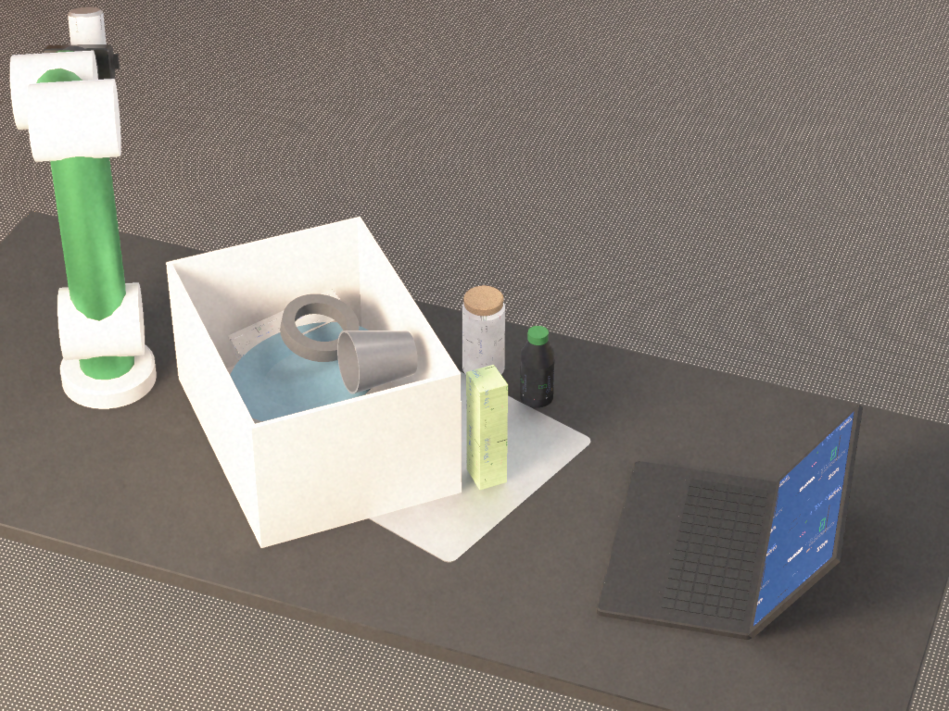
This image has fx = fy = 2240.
<question>the depth at the spot at (140, 567) (feet)?</question>
<answer>10.2</answer>
<question>Can you measure the jar near (483, 329) to the cup near (375, 357) (feet)?</question>
<answer>0.9</answer>
<question>Camera-to-box near (487, 427) range (feet)?</question>
<answer>10.3</answer>
<question>Along the viewing direction, how far away is the cup near (375, 357) (feet)?</question>
<answer>10.2</answer>
<question>Looking at this photo, what's the depth of the spot at (605, 106) (feet)?</question>
<answer>17.5</answer>
<question>The jar near (483, 329) is how far from the camera (feet)?</question>
<answer>10.9</answer>
<question>Checking: how far is the spot at (90, 27) from my camera right now (feet)?</question>
<answer>11.2</answer>
<question>Distance of the spot at (89, 79) from the lens (feet)?</question>
<answer>10.5</answer>
